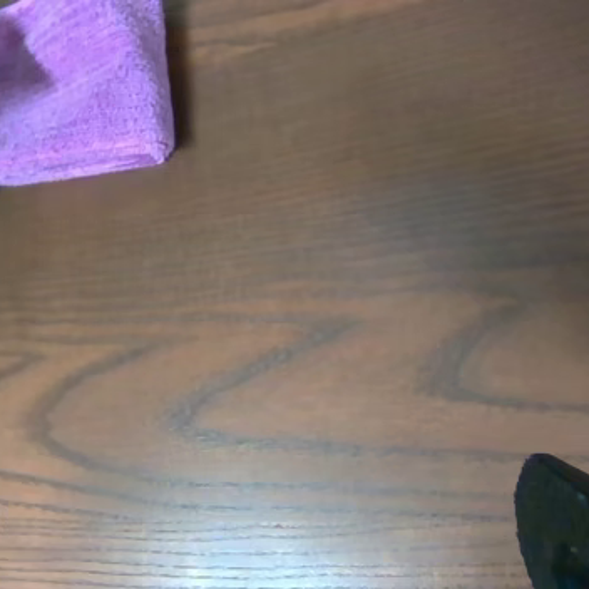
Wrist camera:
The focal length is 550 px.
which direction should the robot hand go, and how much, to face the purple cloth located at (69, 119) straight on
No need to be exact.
left: 107 mm, then up: 34 mm
